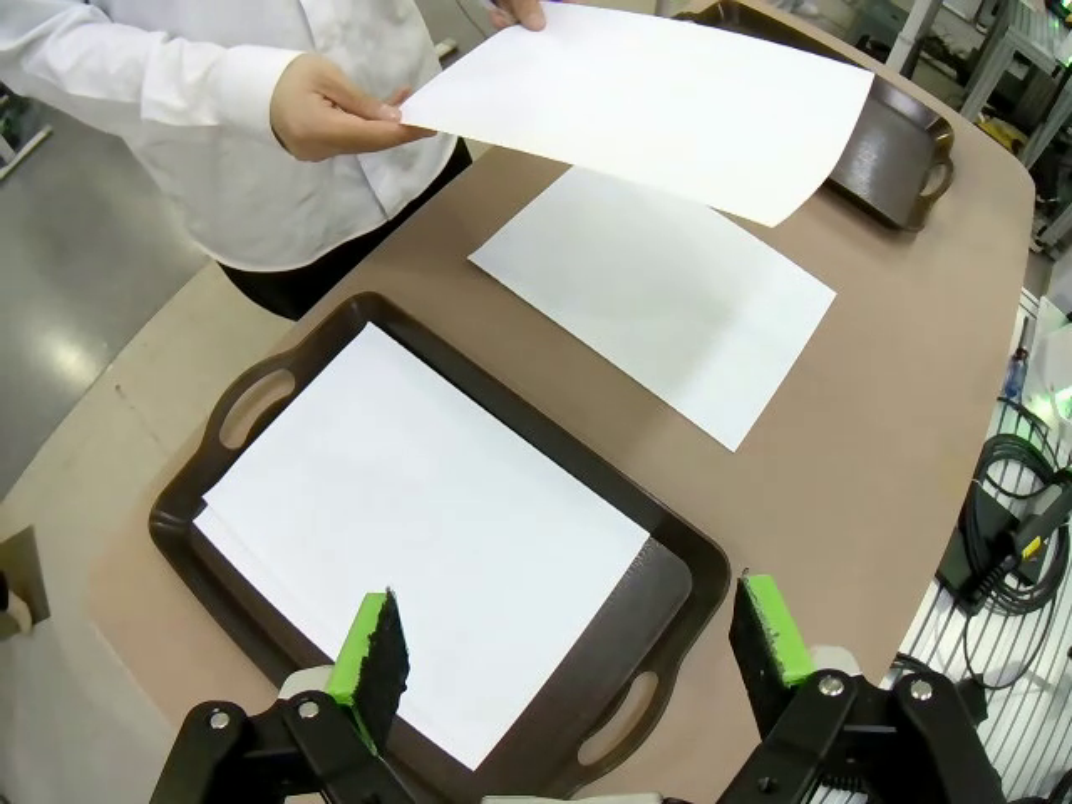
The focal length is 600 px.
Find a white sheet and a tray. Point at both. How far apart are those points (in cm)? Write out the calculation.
White sheet: at (386, 481), depth ≈ 46.4 cm
Tray: at (672, 590), depth ≈ 44.2 cm
Gap across the image ≈ 23.7 cm
Depth gap = 46.4 − 44.2 = 2.2 cm
Distance = √(gap across the image² + depth gap²) = √(23.7² + 2.2²) = 23.8 cm
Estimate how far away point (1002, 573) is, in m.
0.550
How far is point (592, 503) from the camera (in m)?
0.464
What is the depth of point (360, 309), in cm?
50.2
